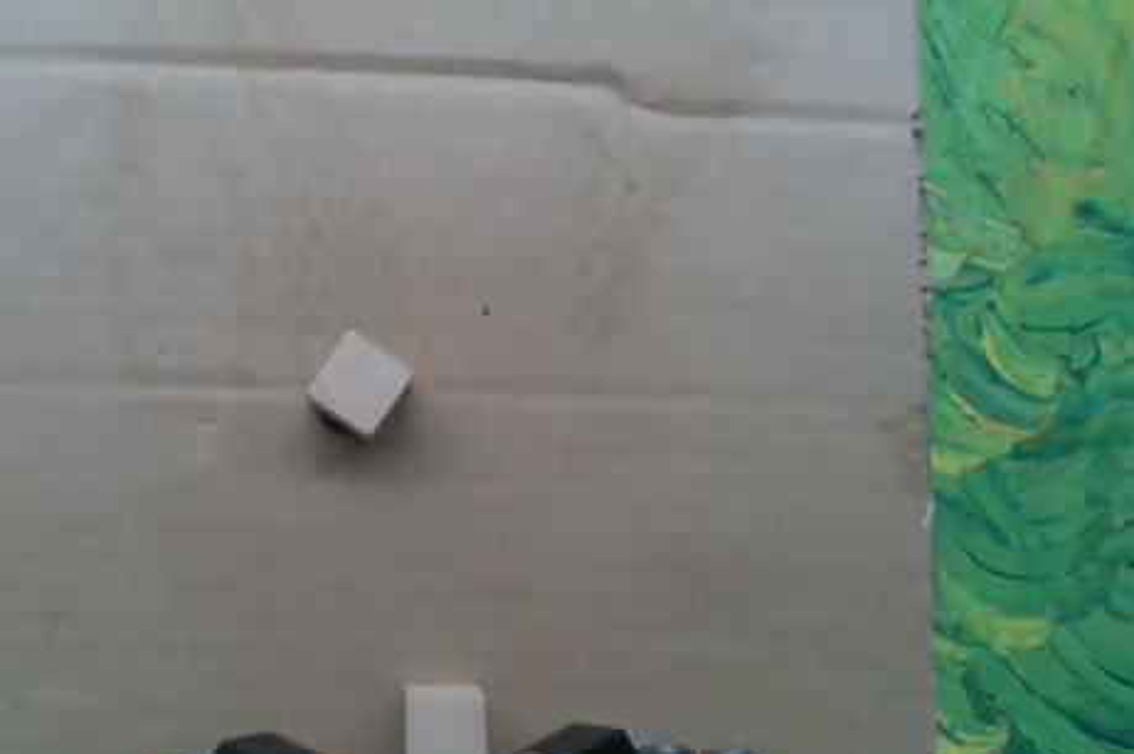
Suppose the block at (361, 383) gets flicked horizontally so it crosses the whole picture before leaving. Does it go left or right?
Right

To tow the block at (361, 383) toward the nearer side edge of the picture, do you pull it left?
Yes

